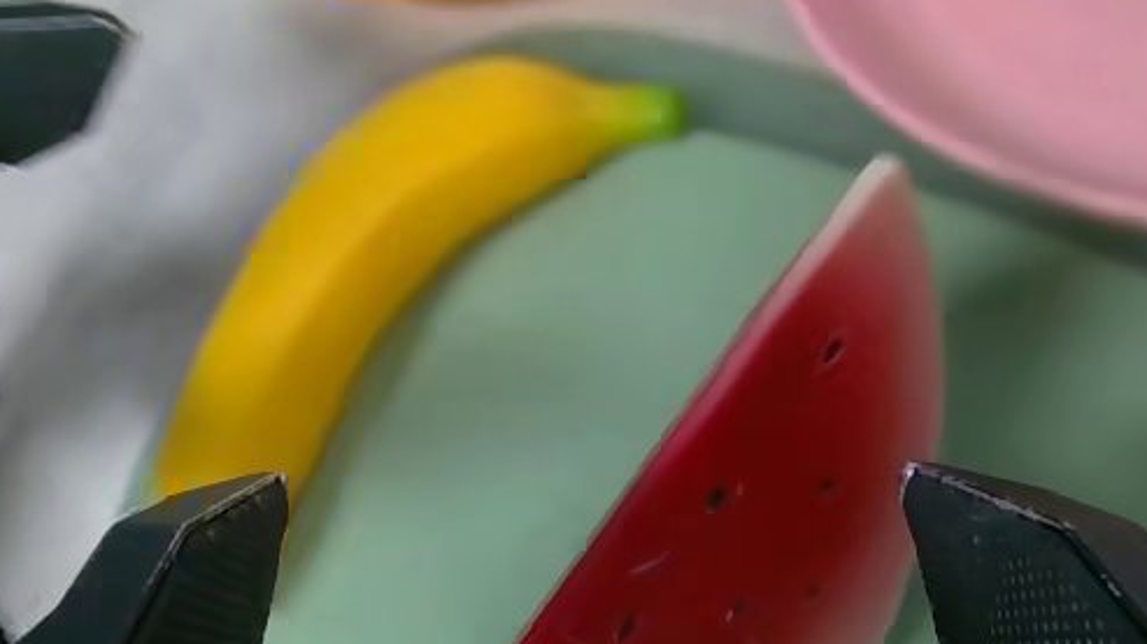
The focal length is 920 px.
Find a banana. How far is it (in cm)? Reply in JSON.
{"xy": [478, 138], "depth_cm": 20.9}
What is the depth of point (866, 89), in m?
0.155
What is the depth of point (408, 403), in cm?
22.6
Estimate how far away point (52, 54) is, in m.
0.201
